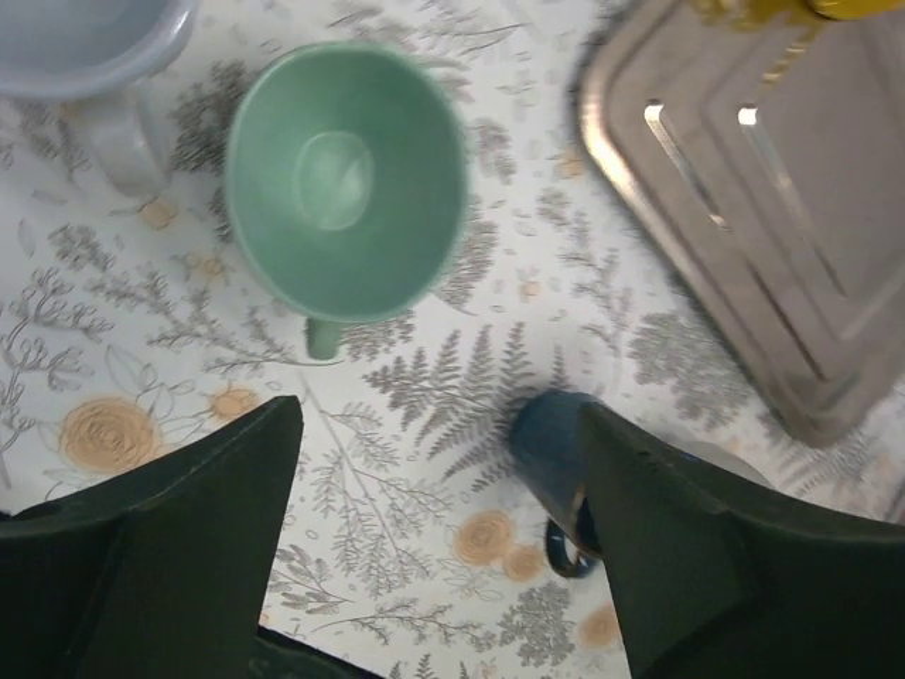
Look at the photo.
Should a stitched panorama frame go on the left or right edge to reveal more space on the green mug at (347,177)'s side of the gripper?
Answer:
left
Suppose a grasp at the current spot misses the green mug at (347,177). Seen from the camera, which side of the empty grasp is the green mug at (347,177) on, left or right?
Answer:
left
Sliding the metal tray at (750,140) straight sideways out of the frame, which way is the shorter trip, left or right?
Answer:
right
